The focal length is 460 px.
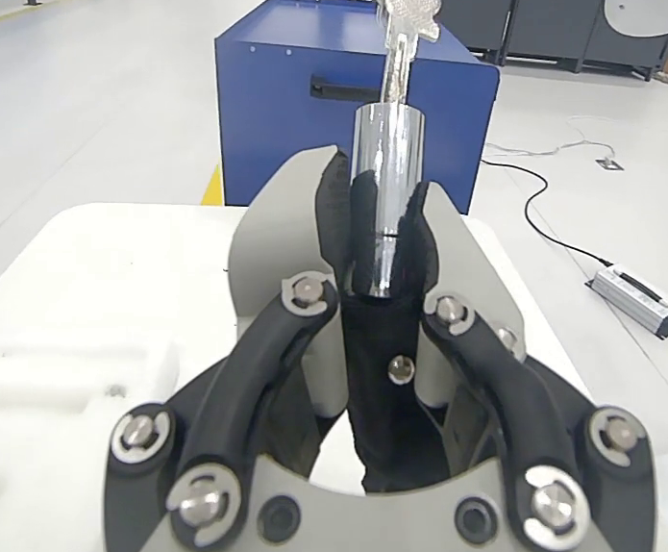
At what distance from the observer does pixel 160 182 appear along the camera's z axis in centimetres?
187.3

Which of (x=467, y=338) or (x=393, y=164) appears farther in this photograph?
(x=393, y=164)

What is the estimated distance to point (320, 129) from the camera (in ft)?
2.174

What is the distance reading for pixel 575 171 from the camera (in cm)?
226.6

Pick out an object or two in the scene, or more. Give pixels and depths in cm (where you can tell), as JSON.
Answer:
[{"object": "silver key", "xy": [406, 11]}, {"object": "cable lock", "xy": [386, 200]}, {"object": "blue cabinet", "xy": [352, 84], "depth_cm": 62.1}]

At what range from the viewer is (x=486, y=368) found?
0.258 feet

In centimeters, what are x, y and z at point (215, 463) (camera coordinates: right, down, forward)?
(-1.7, 2.6, 7.2)

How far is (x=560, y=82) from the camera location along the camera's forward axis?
3.618 m

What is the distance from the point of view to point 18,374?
0.394 metres

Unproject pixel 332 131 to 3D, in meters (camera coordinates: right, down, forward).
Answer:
(-0.004, -0.213, 0.663)

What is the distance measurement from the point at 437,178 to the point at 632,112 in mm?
3394

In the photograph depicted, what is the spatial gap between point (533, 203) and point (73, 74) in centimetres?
282.8

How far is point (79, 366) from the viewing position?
402mm

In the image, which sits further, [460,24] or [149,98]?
[460,24]

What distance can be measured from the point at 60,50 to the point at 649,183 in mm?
3950

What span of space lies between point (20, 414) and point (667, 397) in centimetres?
141.7

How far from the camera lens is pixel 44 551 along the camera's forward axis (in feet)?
0.972

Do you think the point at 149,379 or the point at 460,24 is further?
the point at 460,24
